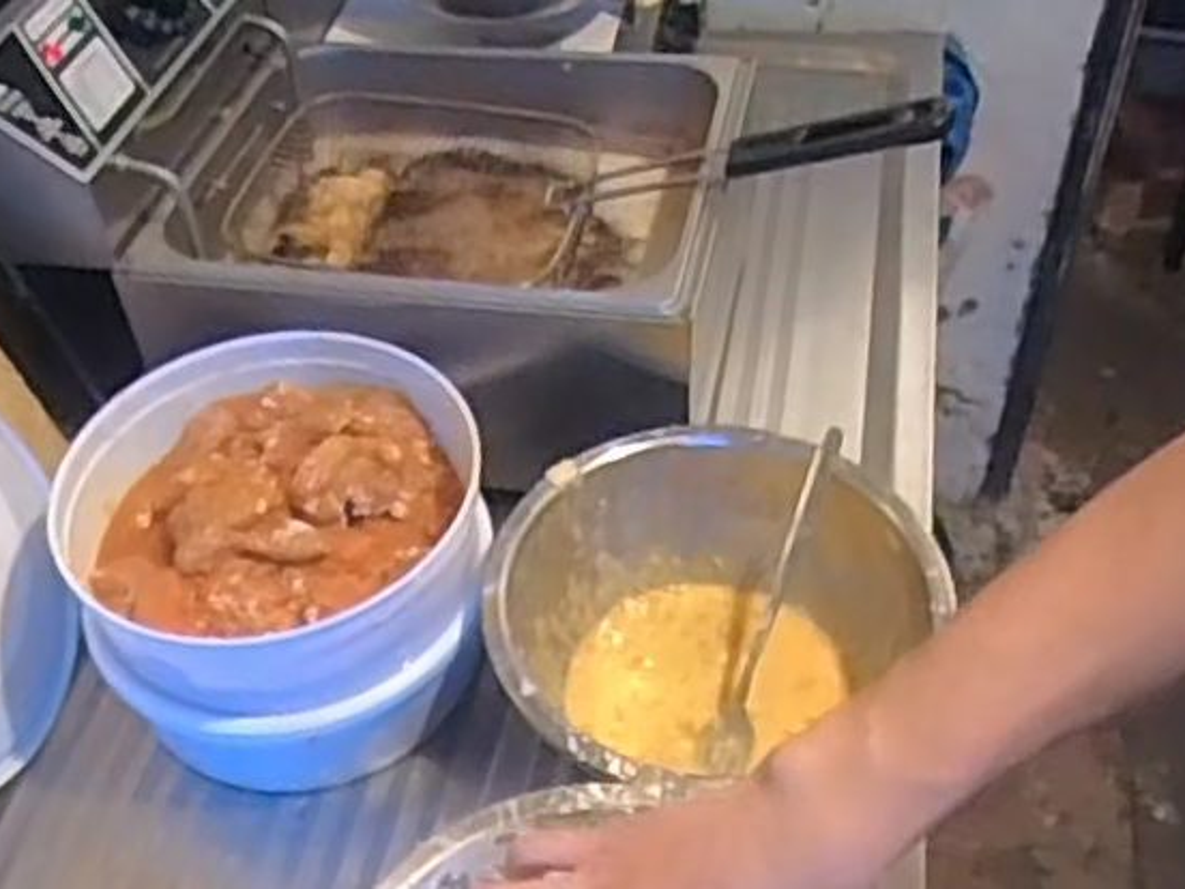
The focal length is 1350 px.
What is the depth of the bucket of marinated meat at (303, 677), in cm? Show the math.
Opposite edges: (289, 329), (289, 793)
Real span parallel to the image plane: about 24.1 cm
Apparent span = 793 - 329 = 464 px
Depth = focal length * real span / apparent span = 1350 * 24.1 / 464 = 70.1 cm
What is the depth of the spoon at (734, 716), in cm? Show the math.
Opposite edges: (827, 429), (727, 773)
Real span parallel to the image plane: about 18.0 cm
Apparent span = sqrt((827 - 727)^2 + (773 - 429)^2) = 358 px
Depth = focal length * real span / apparent span = 1350 * 18.0 / 358 = 67.9 cm
